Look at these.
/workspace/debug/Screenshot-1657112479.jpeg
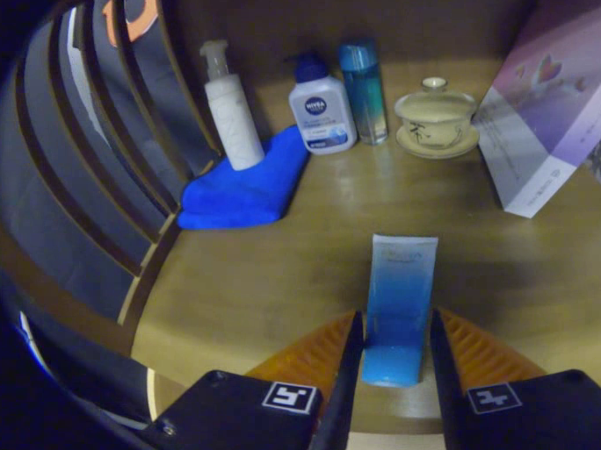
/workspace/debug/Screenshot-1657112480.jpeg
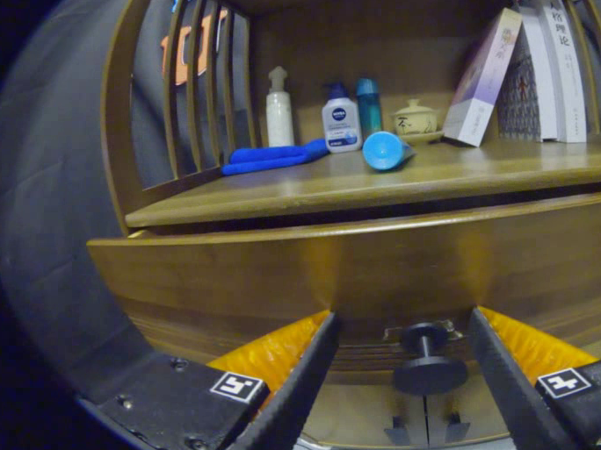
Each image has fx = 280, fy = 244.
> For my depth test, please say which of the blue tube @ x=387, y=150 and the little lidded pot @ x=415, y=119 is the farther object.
The little lidded pot
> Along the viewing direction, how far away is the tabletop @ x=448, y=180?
14.3cm
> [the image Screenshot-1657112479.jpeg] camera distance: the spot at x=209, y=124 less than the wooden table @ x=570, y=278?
No
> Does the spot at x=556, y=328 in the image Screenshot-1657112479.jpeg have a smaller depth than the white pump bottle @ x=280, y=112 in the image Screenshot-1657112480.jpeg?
Yes
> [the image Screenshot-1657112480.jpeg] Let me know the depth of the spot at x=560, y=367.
5.4cm
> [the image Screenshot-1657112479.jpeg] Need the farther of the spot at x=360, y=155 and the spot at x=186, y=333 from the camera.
The spot at x=360, y=155
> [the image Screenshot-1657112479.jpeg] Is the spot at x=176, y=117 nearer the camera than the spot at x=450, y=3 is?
No
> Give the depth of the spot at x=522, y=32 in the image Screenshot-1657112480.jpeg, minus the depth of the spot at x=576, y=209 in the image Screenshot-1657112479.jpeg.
5.3cm
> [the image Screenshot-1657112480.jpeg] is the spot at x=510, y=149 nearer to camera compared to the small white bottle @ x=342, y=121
Yes
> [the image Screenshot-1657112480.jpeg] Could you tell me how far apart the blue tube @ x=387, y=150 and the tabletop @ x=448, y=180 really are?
6.7cm
